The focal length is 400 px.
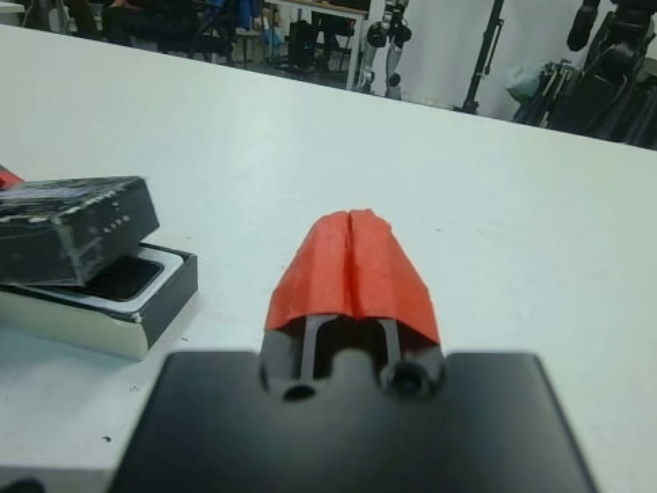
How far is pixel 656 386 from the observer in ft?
0.603

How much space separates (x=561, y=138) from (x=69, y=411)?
649mm

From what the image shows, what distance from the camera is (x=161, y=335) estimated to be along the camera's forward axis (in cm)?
17.5

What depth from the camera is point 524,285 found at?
0.244 metres

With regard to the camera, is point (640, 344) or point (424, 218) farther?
point (424, 218)

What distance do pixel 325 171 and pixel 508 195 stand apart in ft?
0.550

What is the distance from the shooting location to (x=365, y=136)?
1.480 ft

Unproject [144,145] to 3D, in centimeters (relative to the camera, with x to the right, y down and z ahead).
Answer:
(-15.1, -8.3, 34.1)

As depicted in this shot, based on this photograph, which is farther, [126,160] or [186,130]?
[186,130]

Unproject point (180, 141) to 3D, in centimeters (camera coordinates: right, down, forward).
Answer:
(-12.8, -9.1, 36.1)

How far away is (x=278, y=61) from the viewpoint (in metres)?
3.063

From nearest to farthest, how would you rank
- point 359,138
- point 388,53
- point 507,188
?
point 507,188 < point 359,138 < point 388,53

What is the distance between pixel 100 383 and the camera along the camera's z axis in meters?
0.150

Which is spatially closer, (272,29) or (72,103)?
(72,103)

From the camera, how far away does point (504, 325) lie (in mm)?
209

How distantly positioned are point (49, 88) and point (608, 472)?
54.7 cm

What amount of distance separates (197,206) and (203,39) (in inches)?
85.43

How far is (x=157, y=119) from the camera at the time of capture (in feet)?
1.306

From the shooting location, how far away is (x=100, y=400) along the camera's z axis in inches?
5.71

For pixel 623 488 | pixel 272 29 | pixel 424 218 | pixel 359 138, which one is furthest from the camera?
pixel 272 29

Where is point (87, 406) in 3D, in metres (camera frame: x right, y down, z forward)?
(-0.084, 0.056, 0.142)

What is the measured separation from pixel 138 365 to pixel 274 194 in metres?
0.169

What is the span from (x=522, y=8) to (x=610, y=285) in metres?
2.569
